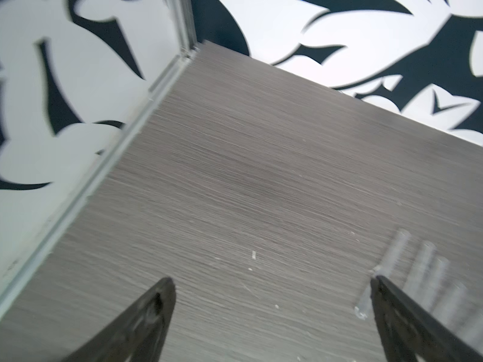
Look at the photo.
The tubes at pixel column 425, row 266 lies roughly 34.6cm from the fingertips.
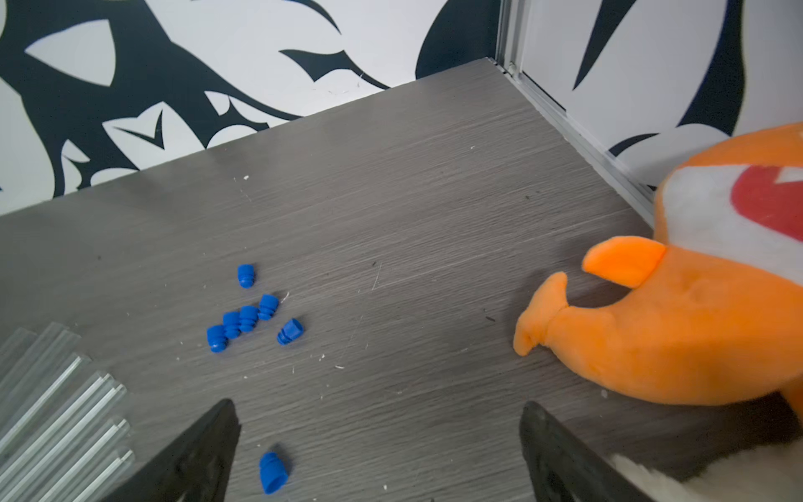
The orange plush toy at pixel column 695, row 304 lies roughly 17.0cm from the fingertips.
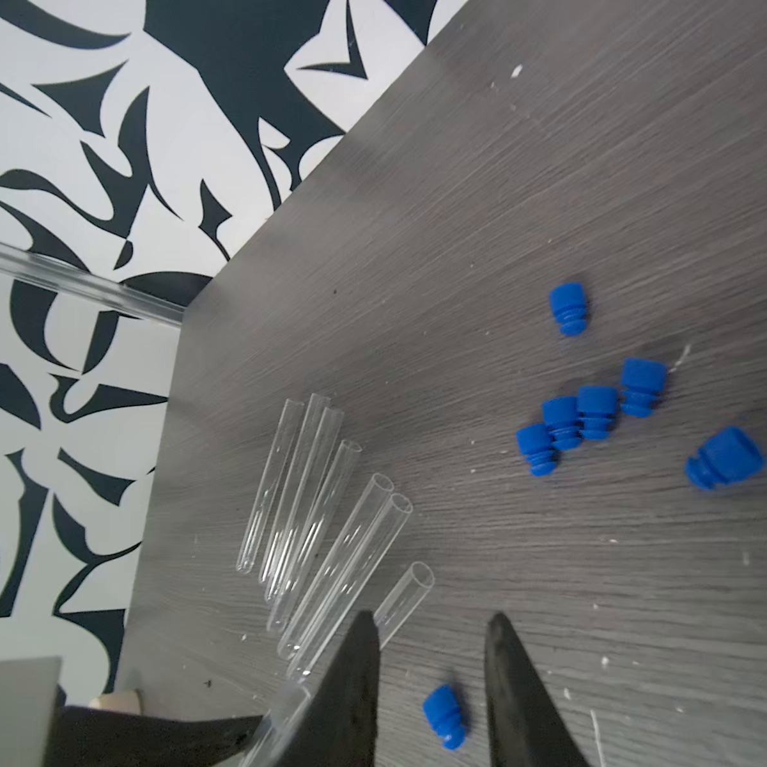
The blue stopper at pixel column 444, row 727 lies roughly 13.8cm from the fingertips.
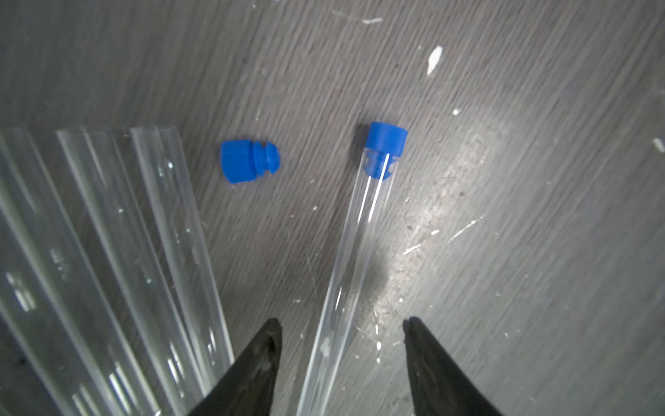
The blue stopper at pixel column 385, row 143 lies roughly 7.5cm from the fingertips.
